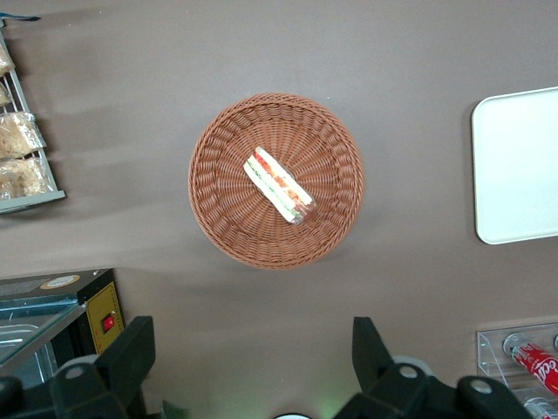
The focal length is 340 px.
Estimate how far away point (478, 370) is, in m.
0.682
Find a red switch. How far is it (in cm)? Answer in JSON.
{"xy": [108, 323], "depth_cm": 62.1}
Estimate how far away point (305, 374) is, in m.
0.689
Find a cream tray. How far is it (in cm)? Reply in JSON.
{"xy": [520, 166], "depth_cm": 60.3}
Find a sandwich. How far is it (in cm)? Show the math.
Pixel: (279, 186)
Edge pixels: (265, 196), (290, 174)
Size in pixels = √((290 - 265)² + (196 - 174)²) = 33 px
True size ≈ 5.2 cm
Depth = focal length × true size / size in pixels = 340 × 5.2 / 33 = 53.6 cm
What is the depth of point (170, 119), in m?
0.597
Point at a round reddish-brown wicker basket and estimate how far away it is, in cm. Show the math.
Pixel: (218, 218)
Edge pixels: (188, 181), (364, 181)
Size in pixels = 364 - 188 = 176 px
True size ≈ 29.2 cm
Depth = focal length × true size / size in pixels = 340 × 29.2 / 176 = 56.4 cm
